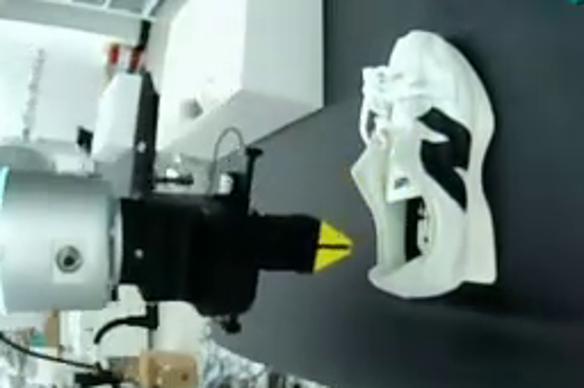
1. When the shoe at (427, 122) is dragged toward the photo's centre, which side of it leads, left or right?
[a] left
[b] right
a
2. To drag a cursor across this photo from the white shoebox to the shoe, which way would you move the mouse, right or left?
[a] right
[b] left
a
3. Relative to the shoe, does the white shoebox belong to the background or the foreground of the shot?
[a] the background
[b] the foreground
a
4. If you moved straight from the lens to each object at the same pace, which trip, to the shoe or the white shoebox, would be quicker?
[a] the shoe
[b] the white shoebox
a
